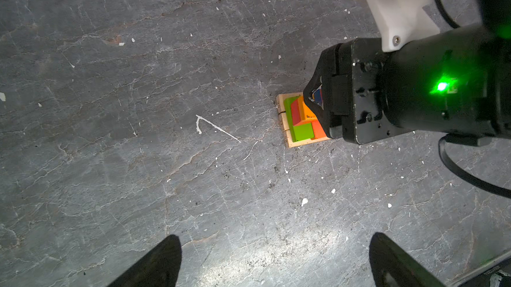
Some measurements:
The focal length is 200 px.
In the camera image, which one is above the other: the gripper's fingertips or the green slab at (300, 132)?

the green slab at (300, 132)

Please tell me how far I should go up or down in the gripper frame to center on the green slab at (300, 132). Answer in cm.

3.3 centimetres down

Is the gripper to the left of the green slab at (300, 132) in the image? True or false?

true

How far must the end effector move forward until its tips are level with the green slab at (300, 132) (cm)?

roughly 18.8 centimetres

